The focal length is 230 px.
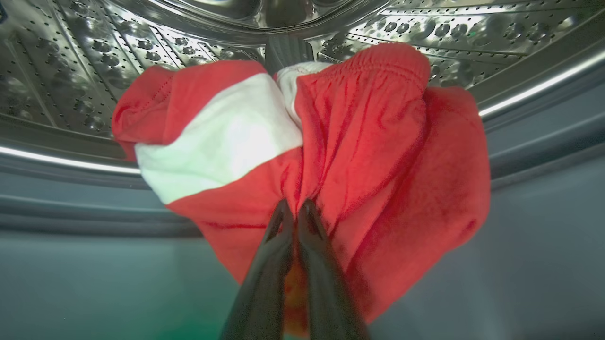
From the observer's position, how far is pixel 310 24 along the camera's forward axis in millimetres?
308

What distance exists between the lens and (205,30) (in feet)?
0.995

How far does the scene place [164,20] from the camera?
282 millimetres

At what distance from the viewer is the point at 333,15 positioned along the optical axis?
29.9 cm
